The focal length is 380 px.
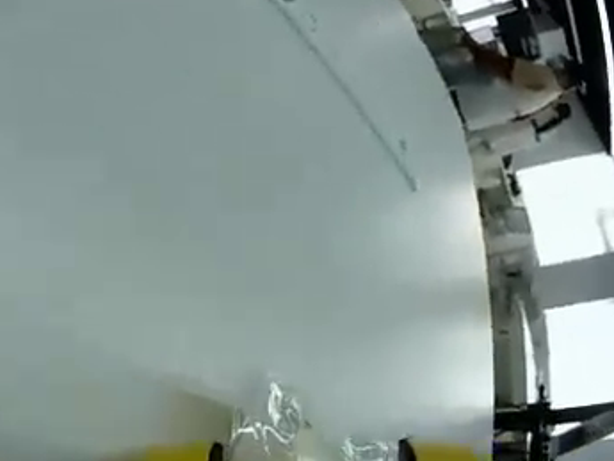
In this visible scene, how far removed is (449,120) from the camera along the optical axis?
0.806 meters

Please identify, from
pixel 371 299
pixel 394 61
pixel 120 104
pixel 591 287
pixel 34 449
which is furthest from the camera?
pixel 591 287

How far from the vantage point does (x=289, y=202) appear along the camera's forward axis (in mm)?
198

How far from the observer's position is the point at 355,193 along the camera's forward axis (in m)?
0.266

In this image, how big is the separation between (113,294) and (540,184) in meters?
5.851

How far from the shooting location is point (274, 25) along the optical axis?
0.233m

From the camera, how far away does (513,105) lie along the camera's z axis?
1.846 metres

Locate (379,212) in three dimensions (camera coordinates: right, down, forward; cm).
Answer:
(5.8, -1.5, 29.8)

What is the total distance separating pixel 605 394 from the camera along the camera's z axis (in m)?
3.096

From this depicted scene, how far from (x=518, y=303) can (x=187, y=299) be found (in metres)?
2.232

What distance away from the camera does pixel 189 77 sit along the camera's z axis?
0.512ft

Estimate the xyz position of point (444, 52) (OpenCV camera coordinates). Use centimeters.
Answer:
(78.6, -105.4, 192.6)

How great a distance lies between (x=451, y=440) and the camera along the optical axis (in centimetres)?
34.8

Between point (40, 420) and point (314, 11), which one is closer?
point (40, 420)

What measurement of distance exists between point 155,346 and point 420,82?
0.641 meters

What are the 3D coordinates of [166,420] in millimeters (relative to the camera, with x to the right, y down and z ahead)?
(-47, 62, 107)

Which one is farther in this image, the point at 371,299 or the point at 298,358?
the point at 371,299

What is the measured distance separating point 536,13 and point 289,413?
295.96 inches

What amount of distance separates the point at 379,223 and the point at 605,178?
5.856 metres

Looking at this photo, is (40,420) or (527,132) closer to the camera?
(40,420)

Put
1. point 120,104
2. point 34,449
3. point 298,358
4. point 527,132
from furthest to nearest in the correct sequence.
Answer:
point 527,132, point 298,358, point 120,104, point 34,449

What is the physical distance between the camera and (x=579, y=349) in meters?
3.554

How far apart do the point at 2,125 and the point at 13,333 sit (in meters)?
0.062
